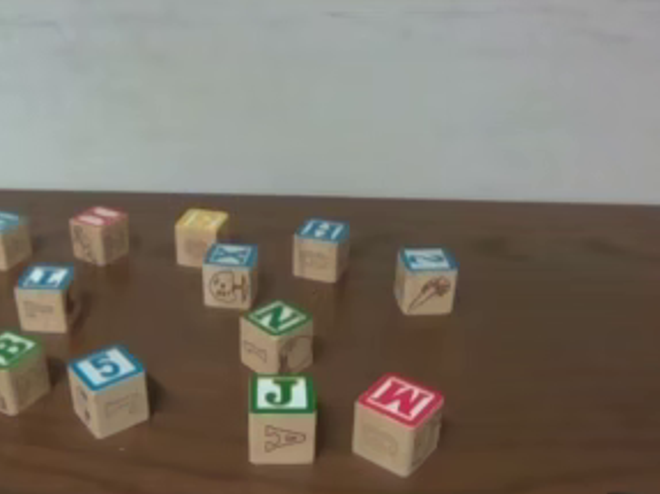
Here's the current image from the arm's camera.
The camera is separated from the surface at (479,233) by 575 millimetres.
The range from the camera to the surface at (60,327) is 427 millimetres.
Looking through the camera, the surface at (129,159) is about 606 millimetres away.
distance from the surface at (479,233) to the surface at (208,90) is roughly 231 millimetres
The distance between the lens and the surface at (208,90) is 585 millimetres.
